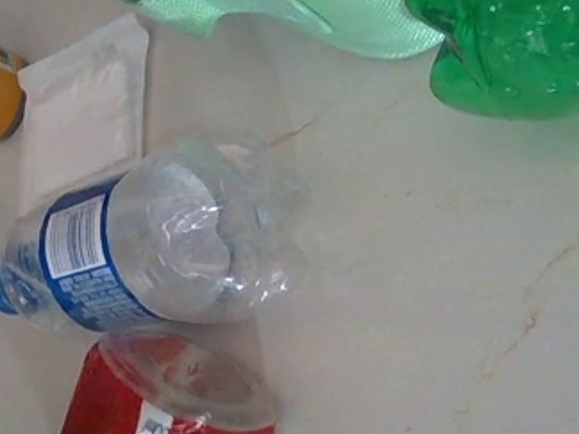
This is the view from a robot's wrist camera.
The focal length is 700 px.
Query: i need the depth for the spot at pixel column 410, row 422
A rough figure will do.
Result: 0.21 metres
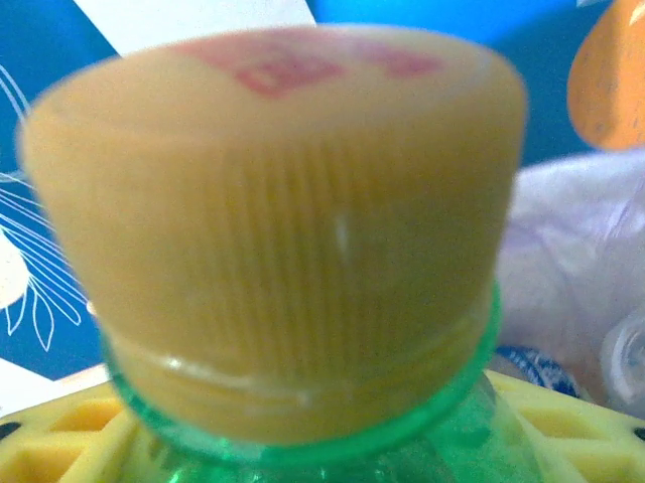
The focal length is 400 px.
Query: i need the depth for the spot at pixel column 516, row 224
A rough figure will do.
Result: 0.21 metres
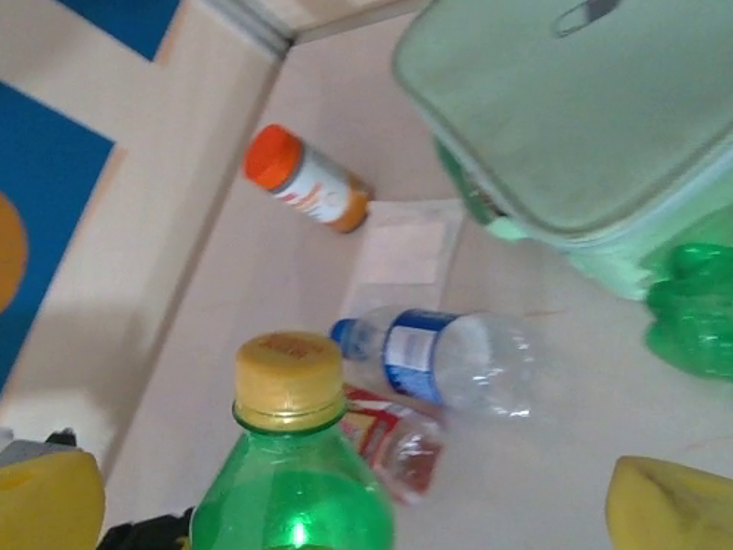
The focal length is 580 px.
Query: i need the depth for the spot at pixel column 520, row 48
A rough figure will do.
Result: 0.34 metres
